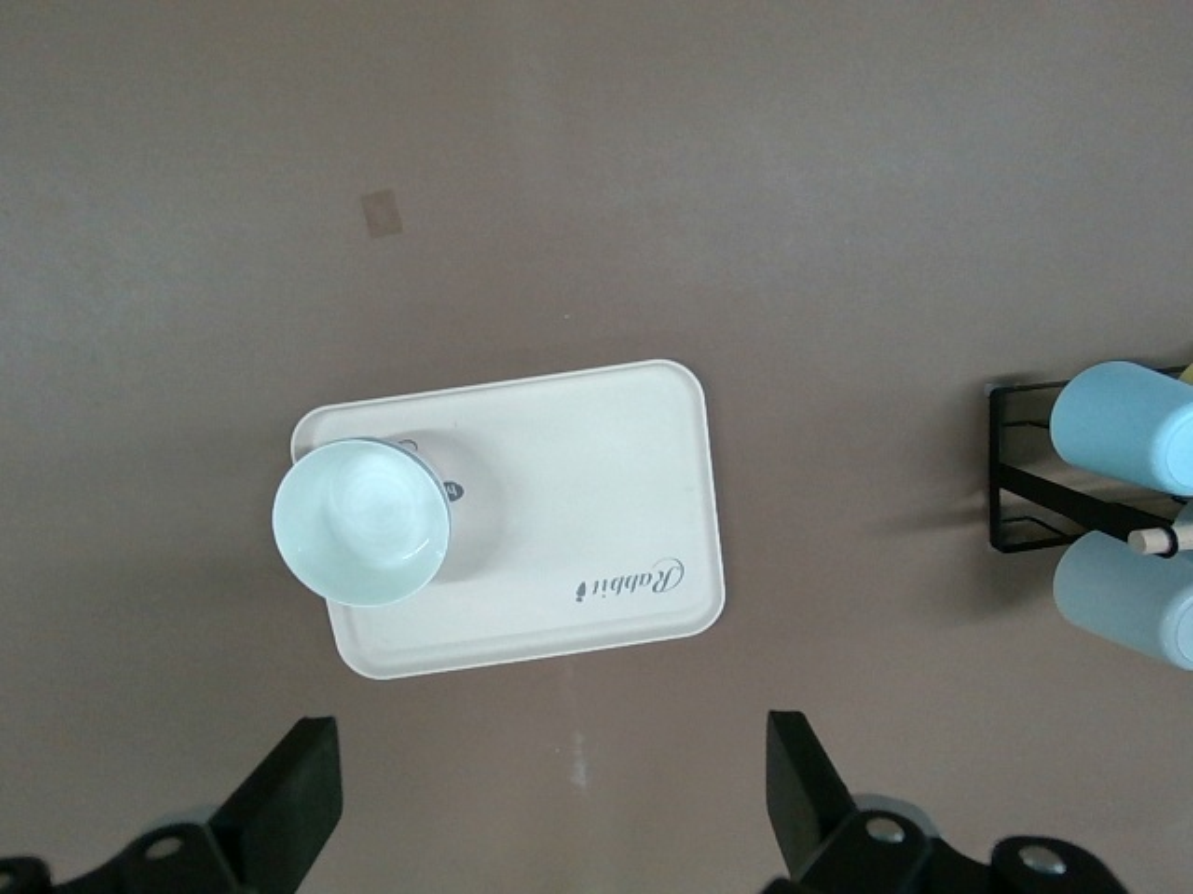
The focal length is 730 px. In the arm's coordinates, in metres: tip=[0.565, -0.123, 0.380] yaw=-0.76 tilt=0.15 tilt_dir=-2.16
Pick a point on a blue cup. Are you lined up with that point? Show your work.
Blue cup: at (1123, 425)
Where the gripper would land: (574, 420)
Offset right in the image ≈ 0.328 m
Offset up in the image ≈ 0.011 m
Image right, in the arm's axes = (cos(yaw), sin(yaw)) = (cos(-0.76), sin(-0.76)) = (0.725, -0.689)
Image up, in the arm's axes = (-sin(yaw), cos(yaw)) = (0.689, 0.725)
Move = offset right * image right + offset up * image up = 0.328 * (0.725, -0.689) + 0.011 * (0.689, 0.725) = (0.245, -0.218) m
New position = tip + move = (0.565, -0.123) + (0.245, -0.218) = (0.810, -0.341) m
Length of the move = sqrt(0.245^2 + (-0.218)^2) = 0.328 m
Lined up (within 0.02 m)? 0.328 >= 0.02, so no
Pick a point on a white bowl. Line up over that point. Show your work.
White bowl: at (364, 528)
Where the gripper would land: (574, 420)
Offset right in the image ≈ -0.157 m
Offset up in the image ≈ -0.073 m
Image right, in the arm's axes = (cos(yaw), sin(yaw)) = (cos(-0.76), sin(-0.76)) = (0.725, -0.689)
Image up, in the arm's axes = (-sin(yaw), cos(yaw)) = (0.689, 0.725)
Move = offset right * image right + offset up * image up = -0.157 * (0.725, -0.689) + (-0.073) * (0.689, 0.725) = (-0.164, 0.055) m
New position = tip + move = (0.565, -0.123) + (-0.164, 0.055) = (0.401, -0.068) m
Length of the move = sqrt((-0.164)^2 + 0.055^2) = 0.173 m
Lined up before the move (within 0.02 m)? 0.173 >= 0.02, so no
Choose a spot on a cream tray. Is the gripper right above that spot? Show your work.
Cream tray: at (597, 468)
Where the gripper would land: (574, 420)
Offset right in the image ≈ 0.016 m
Offset up in the image ≈ -0.037 m
Image right, in the arm's axes = (cos(yaw), sin(yaw)) = (cos(-0.76), sin(-0.76)) = (0.725, -0.689)
Image up, in the arm's axes = (-sin(yaw), cos(yaw)) = (0.689, 0.725)
Move = offset right * image right + offset up * image up = 0.016 * (0.725, -0.689) + (-0.037) * (0.689, 0.725) = (-0.014, -0.038) m
New position = tip + move = (0.565, -0.123) + (-0.014, -0.038) = (0.551, -0.161) m
Length of the move = sqrt((-0.014)^2 + (-0.038)^2) = 0.040 m
Lined up (within 0.02 m)? 0.040 >= 0.02, so no
